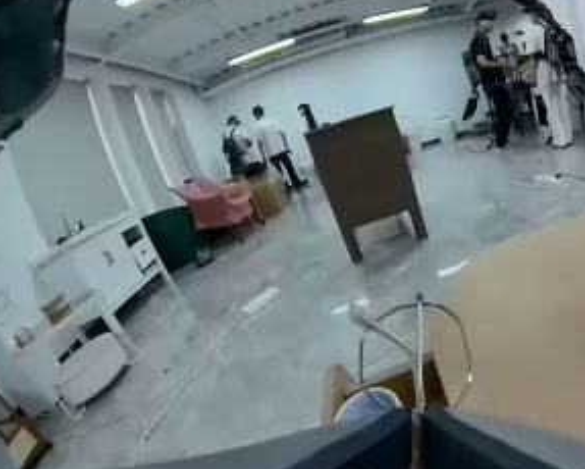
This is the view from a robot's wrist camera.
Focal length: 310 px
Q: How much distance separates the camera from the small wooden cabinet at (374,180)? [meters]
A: 1.557 m.
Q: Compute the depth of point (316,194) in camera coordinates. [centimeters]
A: 459.7 cm.
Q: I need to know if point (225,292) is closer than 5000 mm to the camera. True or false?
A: True.
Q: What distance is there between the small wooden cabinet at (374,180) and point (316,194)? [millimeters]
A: 3055 mm.
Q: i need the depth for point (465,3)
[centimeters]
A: 428.4 cm.
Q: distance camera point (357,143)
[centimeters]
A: 151.2 cm.
